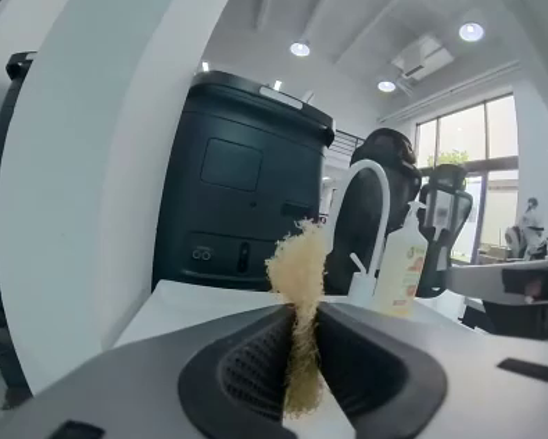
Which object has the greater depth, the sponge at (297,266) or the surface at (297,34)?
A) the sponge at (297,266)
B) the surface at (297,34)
B
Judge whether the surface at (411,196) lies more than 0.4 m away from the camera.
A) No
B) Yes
B
